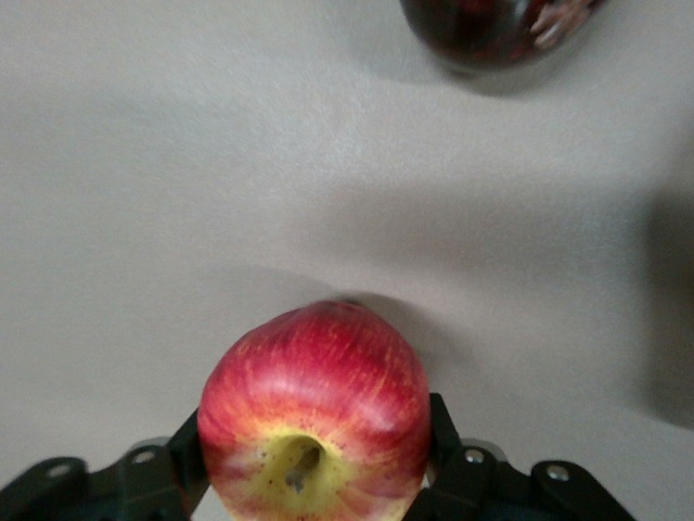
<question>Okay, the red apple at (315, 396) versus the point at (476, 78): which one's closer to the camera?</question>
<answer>red apple at (315, 396)</answer>
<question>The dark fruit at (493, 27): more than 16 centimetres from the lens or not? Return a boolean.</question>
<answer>false</answer>
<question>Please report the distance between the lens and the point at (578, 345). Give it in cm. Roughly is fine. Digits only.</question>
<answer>15</answer>
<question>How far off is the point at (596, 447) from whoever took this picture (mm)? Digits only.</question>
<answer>159</answer>
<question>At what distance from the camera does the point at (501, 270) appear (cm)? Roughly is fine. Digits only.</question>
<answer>15</answer>
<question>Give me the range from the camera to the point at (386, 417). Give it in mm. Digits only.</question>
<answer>107</answer>
